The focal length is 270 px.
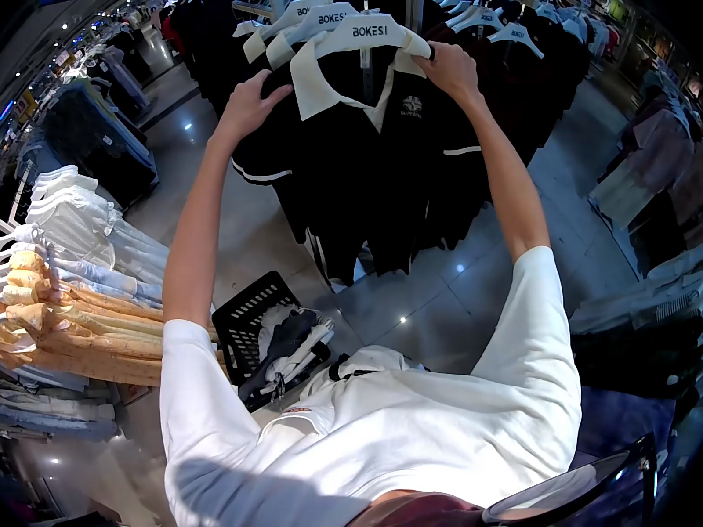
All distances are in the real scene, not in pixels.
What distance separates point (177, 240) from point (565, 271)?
2.218 m

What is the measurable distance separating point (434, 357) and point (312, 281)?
829 millimetres

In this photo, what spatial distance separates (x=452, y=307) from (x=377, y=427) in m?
1.352

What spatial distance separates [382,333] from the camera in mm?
1488

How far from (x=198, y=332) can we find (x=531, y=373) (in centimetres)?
34.2

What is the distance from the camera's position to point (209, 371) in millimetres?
230

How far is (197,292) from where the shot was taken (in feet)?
0.860

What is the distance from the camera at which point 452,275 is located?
153.1 cm

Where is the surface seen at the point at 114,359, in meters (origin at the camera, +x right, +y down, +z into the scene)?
(-0.809, 0.353, 0.618)

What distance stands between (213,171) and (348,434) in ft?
1.100

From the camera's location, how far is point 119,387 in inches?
48.27

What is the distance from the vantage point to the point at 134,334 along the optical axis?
0.729 metres

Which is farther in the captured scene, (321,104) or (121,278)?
(121,278)

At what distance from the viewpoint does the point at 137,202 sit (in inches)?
74.87

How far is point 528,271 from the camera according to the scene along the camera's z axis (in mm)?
263

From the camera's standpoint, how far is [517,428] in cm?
17.6

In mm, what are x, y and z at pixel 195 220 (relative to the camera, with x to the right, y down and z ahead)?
(-175, -47, 264)

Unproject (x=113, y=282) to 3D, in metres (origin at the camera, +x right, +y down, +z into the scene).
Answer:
(-0.893, 0.089, 0.724)

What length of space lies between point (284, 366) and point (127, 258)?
954 millimetres
